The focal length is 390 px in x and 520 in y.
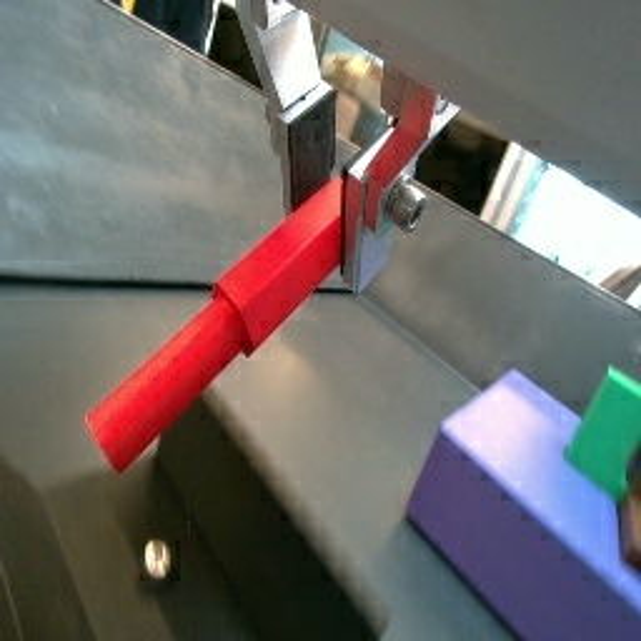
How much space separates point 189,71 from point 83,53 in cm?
11.5

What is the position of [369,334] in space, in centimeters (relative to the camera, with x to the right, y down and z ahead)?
(6.8, 1.3, 47.9)

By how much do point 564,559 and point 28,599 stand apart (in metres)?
0.224

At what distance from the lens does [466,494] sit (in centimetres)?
22.2

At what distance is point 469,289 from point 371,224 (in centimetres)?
43.9

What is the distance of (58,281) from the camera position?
0.909 ft

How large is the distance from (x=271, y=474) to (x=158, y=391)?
0.183 feet

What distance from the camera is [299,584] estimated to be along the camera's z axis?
0.446 feet

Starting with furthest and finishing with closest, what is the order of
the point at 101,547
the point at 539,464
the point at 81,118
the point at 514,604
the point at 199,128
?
the point at 199,128 → the point at 81,118 → the point at 539,464 → the point at 514,604 → the point at 101,547

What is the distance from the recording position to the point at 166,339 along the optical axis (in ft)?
0.931

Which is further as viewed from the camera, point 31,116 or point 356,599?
point 31,116

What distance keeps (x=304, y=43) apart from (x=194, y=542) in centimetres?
15.1

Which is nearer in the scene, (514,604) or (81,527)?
(81,527)

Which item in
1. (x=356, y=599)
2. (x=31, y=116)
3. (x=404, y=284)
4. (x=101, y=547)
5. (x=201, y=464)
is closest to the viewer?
(x=356, y=599)

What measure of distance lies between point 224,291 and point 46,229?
0.223 m

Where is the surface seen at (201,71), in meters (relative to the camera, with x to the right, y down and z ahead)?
(-0.125, -0.208, 0.433)

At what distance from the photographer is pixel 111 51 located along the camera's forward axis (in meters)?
0.347

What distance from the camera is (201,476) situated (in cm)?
16.9

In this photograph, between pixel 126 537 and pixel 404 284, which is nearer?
pixel 126 537

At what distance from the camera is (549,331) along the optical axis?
0.469 meters

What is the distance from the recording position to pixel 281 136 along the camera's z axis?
132 mm

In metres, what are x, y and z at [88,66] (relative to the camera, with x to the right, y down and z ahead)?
(-0.189, -0.160, 0.326)

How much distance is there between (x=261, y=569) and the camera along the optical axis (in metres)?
0.147
